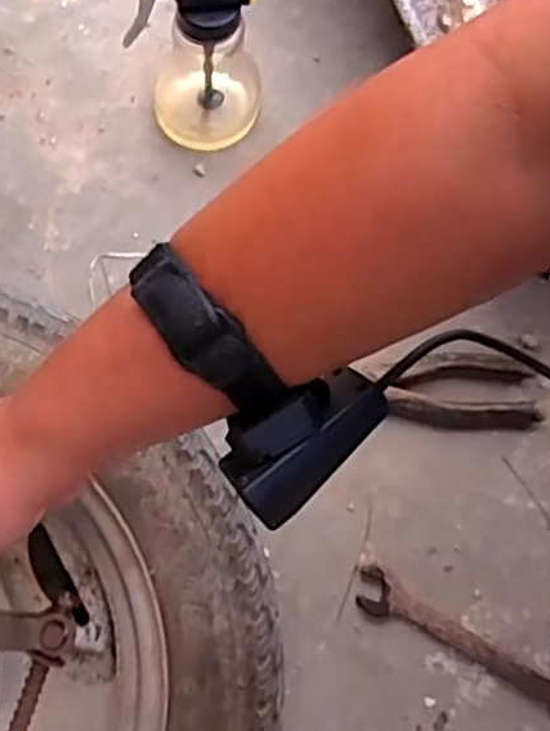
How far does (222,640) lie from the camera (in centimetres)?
42.7

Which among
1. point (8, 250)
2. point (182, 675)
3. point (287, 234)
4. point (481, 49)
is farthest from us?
point (8, 250)

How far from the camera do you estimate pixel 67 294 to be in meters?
0.55

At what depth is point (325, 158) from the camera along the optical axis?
0.25 meters

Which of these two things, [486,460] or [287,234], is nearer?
[287,234]

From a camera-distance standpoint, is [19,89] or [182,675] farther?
[19,89]

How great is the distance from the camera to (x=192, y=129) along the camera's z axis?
59.2 cm

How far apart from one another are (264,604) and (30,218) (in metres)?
0.31

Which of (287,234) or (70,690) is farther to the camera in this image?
(70,690)

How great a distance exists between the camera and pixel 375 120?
241mm

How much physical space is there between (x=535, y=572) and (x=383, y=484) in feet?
0.36

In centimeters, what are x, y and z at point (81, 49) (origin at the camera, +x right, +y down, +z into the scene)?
(-15.1, -24.8, 59.1)

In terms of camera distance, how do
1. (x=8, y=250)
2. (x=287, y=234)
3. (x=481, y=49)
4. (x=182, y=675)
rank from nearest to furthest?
(x=481, y=49)
(x=287, y=234)
(x=182, y=675)
(x=8, y=250)

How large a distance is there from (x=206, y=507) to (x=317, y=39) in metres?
0.39

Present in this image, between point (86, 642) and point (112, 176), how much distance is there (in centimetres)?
32.0

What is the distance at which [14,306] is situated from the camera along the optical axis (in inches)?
17.00

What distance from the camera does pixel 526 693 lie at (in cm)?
52.8

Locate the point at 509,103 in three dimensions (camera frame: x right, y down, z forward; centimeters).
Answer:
(6.2, -7.1, 21.9)

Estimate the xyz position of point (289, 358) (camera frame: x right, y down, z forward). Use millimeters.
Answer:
(4, -3, 285)

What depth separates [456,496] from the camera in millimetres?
552

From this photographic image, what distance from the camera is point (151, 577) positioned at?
42.8 cm

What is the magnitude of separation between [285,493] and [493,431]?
11.00 inches

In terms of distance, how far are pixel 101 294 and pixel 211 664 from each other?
0.26 metres
